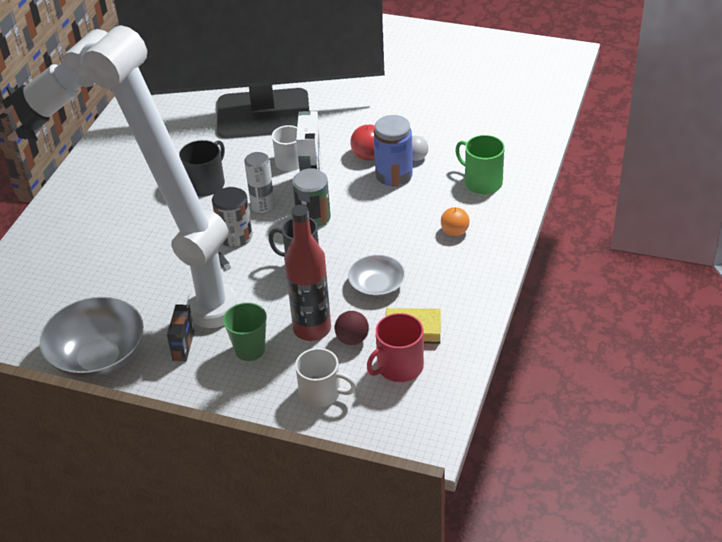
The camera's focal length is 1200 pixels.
Between point (554, 207) and the mug at (285, 148), which is further from where the shot was taken?
point (554, 207)
which one closer to camera, point (181, 1) or the bottle at (307, 281)?
the bottle at (307, 281)
From the camera, how far is the bowl at (92, 336)?
2.34m
I'd like to know the distance between point (197, 109) and the bowl at (92, 336).
0.75m
